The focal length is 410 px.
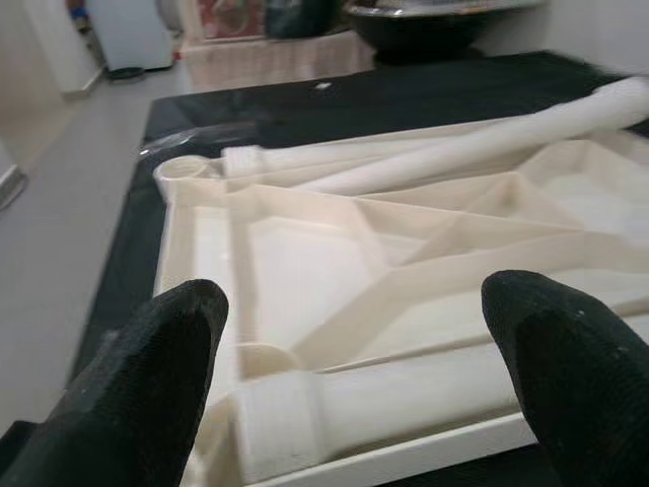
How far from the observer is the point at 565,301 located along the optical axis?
0.074m

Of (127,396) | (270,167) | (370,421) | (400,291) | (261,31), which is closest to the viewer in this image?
(127,396)

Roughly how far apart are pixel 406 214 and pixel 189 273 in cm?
17.8

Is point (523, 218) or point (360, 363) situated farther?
point (523, 218)

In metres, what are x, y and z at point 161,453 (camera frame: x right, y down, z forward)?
(-0.028, 0.035, 0.068)

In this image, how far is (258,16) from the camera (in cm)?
108.4

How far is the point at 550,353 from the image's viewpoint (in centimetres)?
7.5

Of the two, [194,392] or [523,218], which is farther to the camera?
[523,218]

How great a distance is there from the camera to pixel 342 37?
3.628 ft

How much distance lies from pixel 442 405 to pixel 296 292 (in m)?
0.125

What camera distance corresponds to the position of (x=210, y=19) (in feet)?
3.536

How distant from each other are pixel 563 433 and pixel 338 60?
1187 millimetres

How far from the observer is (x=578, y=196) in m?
0.385

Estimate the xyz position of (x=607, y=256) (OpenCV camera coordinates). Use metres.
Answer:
(0.202, 0.011, 0.300)

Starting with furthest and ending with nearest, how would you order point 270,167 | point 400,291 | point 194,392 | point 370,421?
point 270,167
point 400,291
point 370,421
point 194,392

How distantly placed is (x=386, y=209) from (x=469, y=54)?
2.459 ft

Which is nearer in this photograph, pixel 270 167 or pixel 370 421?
pixel 370 421

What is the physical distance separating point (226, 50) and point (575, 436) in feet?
3.968

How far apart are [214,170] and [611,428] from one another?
0.407 metres

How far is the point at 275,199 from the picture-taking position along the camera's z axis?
39.1 centimetres

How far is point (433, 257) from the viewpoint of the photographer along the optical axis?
0.327 m

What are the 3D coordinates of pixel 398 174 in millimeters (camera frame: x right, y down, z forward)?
(65, -65, 399)

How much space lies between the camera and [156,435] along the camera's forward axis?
66 millimetres
